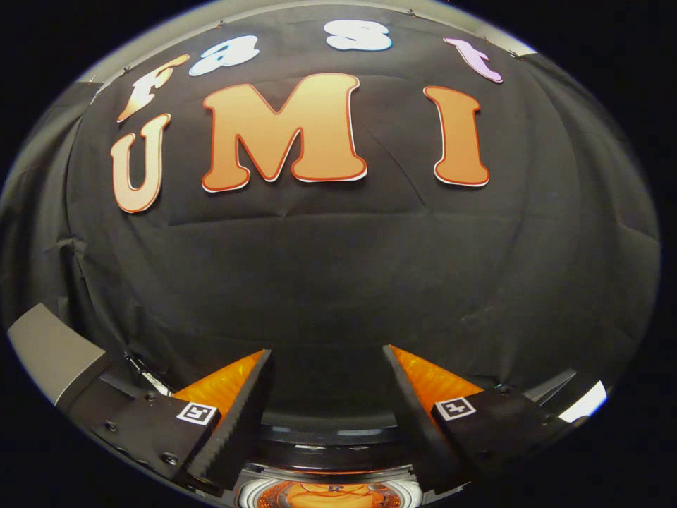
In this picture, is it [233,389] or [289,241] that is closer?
[233,389]

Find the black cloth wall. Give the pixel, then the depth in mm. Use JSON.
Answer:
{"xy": [328, 269], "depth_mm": 525}

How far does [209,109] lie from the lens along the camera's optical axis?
40.8 cm

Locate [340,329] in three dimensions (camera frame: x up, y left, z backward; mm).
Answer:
(-224, -6, -573)

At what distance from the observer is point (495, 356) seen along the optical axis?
2.007 ft

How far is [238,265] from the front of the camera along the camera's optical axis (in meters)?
0.534

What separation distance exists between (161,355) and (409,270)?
41.89 inches

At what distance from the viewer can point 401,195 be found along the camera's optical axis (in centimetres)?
46.9

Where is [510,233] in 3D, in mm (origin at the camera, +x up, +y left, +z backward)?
(69, -456, -484)

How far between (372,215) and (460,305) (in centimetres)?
36.3

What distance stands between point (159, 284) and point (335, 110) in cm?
76.4

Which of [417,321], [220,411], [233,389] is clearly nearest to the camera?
[220,411]

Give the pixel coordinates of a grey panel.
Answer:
[55, 351]

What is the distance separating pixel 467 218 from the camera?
1.572ft

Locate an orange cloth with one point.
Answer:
(328, 496)

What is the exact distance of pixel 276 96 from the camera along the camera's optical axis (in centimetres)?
40.0

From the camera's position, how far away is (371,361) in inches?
23.76

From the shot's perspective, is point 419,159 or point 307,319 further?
point 307,319

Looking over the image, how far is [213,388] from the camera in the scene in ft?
0.274

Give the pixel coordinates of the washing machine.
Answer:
(328, 441)

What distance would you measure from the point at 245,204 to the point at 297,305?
1.009 ft
